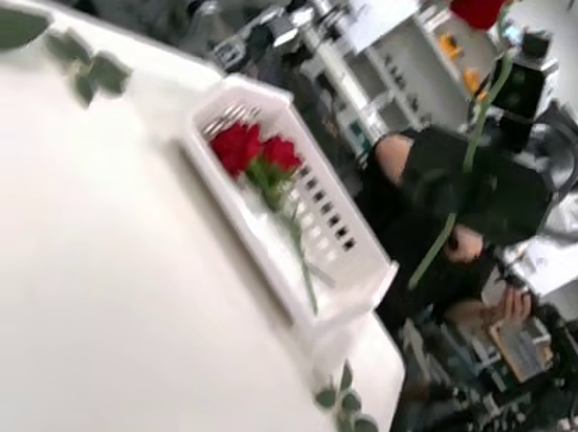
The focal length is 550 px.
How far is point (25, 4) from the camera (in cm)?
59.6
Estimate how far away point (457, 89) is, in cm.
555.3
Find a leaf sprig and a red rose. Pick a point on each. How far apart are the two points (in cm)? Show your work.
Leaf sprig: at (342, 400), depth ≈ 74.7 cm
Red rose: at (238, 147), depth ≈ 77.7 cm
Difference in the image plane ≈ 38.2 cm
Depth difference = 77.7 − 74.7 = 3.0 cm
Straight-line distance = √(difference in the image plane² + depth difference²) = √(38.2² + 3.0²) = 38.3 cm
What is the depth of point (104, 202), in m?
0.54
